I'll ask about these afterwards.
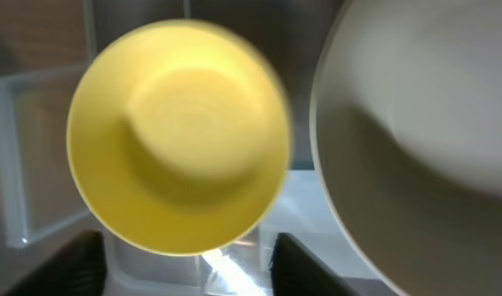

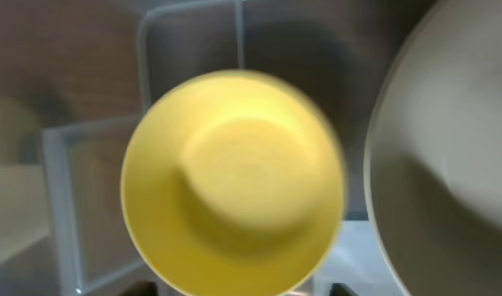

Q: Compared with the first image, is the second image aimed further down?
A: no
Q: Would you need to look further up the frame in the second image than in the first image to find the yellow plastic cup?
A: no
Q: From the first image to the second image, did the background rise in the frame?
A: no
